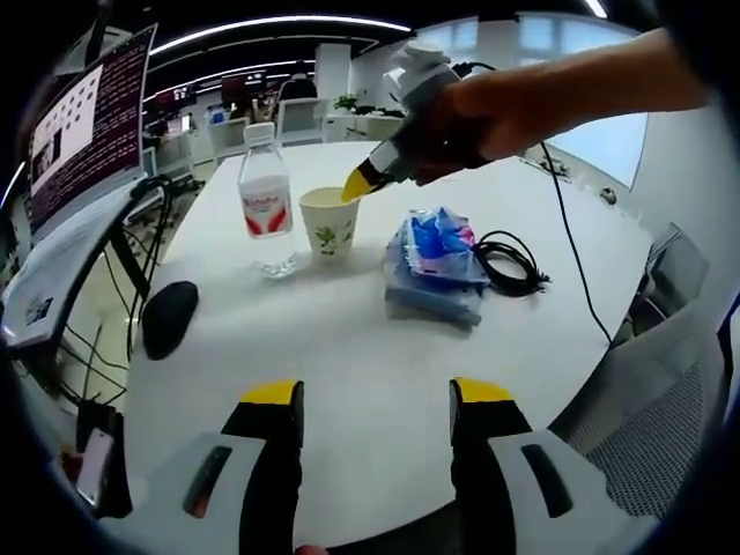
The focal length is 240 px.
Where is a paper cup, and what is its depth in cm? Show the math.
Position in the image: (330, 219)
Edges: (306, 229), (356, 216)
Apparent size = √((356 - 306)² + (229 - 216)²) = 52 px
Real size ≈ 5.9 cm
Distance from the camera = focal length × real size / apparent size = 240 × 5.9 / 52 = 27.2 cm
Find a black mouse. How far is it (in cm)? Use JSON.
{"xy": [174, 318], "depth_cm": 19.0}
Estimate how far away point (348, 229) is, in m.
0.280
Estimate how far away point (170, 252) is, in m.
0.303
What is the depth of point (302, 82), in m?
1.913
